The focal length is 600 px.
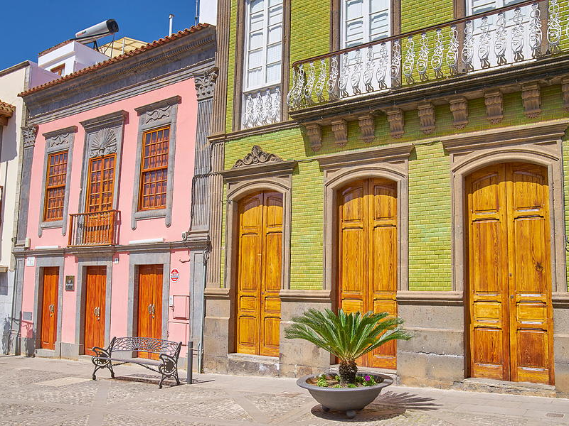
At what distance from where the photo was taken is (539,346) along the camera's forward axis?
8922 millimetres

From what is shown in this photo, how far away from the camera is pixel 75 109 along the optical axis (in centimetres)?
1719

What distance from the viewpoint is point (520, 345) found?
29.8 ft

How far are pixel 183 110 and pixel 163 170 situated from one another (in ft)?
5.07

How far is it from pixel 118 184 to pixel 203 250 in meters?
3.82

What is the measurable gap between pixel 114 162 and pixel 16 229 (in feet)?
15.2

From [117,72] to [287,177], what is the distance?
6648 millimetres

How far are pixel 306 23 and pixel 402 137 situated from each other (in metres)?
3.39

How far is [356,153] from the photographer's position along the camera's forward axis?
10.9 metres

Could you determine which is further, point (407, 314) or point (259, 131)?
point (259, 131)

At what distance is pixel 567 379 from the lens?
27.5ft

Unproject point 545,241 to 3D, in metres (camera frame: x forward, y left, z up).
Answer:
(8.99, -3.92, -0.43)

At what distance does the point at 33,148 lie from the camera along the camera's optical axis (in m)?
18.3

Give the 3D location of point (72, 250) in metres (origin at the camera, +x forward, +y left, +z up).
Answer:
(16.27, 5.69, -1.02)

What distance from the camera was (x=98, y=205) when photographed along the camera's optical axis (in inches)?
631

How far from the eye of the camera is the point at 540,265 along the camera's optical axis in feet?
29.5

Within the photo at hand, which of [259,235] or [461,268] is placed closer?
[461,268]

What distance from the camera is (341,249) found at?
11146 millimetres

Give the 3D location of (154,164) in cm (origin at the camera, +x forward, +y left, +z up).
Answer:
(1479, 317, 119)

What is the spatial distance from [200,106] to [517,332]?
8.32m

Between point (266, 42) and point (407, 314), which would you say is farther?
point (266, 42)
